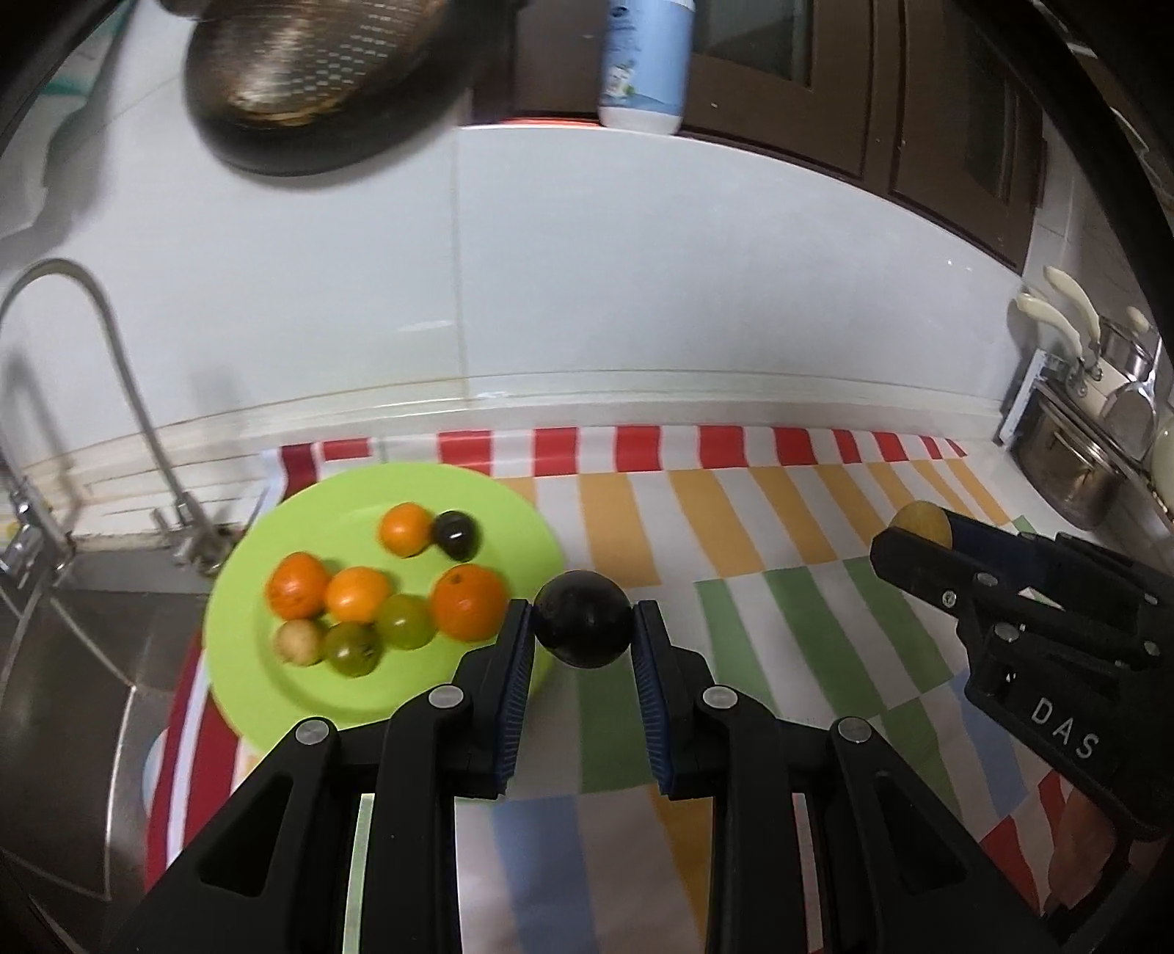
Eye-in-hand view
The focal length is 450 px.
- Getting the striped cloth located at 748,531 to the green plate located at 332,521 means moving it which way on screen, right or left?
= left
- Does the dark round fruit located at 585,621 have a width smaller than 5 centimeters?
= Yes
- Which way across the photo must the dark round fruit located at 585,621 be dragged so that it reaches the green plate located at 332,521? Answer right or left.
= left
- When the green plate located at 332,521 is the comparison point, does the dark round fruit located at 585,621 sit closer to the camera or farther from it?
= closer
